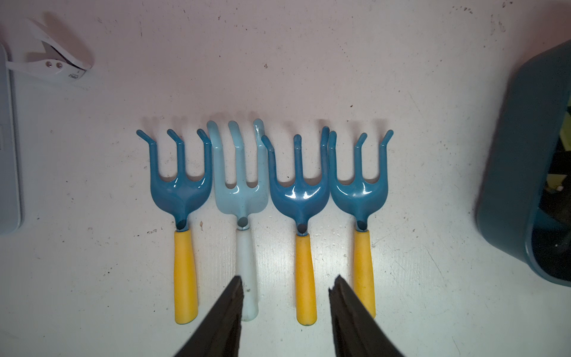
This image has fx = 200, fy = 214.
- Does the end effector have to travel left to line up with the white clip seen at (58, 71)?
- Yes.
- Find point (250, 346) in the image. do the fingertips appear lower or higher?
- Higher.
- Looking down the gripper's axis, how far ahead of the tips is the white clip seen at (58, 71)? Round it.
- 0.16 m.
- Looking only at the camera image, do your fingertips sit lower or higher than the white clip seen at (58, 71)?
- Lower.
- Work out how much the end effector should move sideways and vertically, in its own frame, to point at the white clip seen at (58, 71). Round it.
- Left: 0.23 m, up: 0.09 m.
